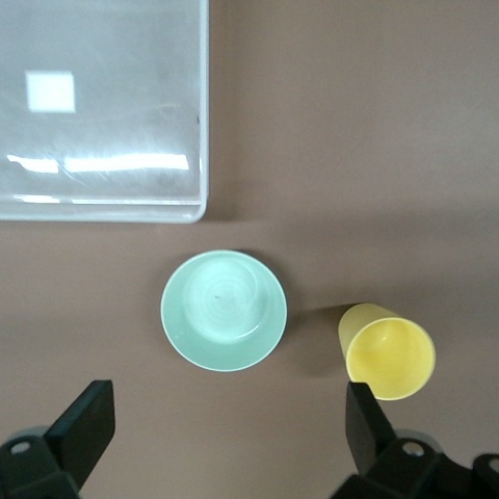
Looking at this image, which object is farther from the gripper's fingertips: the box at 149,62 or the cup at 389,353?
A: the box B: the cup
A: the box
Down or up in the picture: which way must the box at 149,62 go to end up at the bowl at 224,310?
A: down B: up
A: down
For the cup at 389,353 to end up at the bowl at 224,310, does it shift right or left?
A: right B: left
B: left
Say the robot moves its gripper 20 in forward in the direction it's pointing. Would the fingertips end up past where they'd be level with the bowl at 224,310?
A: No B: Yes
B: Yes
